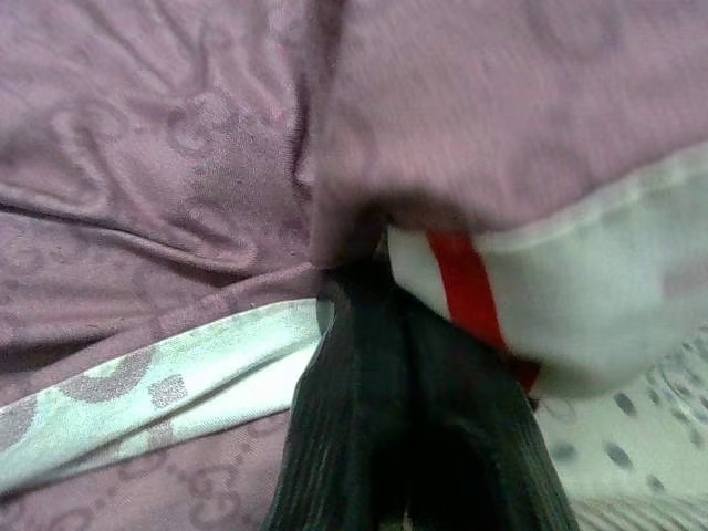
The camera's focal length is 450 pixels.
Q1. Does the gap between the lens and point (648, 328) exceed 0.05 m?
[A] Yes
[B] No
A1. [A] Yes

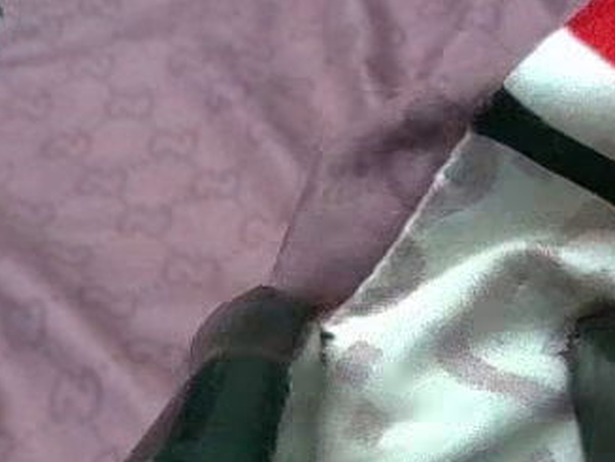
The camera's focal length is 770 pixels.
Q2. Does the gap between the lens and point (83, 398) exceed 0.2 m?
[A] Yes
[B] No
A2. [B] No

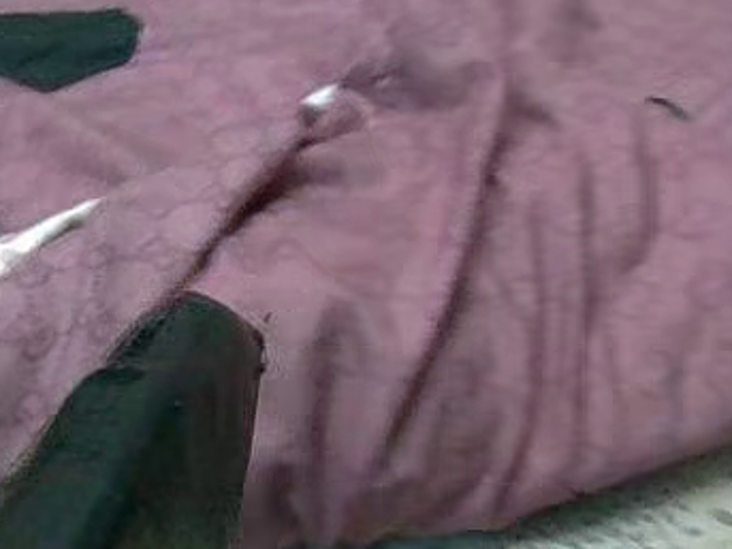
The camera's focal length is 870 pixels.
Q3. Does the gap between the lens and point (504, 1) exceed 1 m?
[A] Yes
[B] No
A3. [B] No

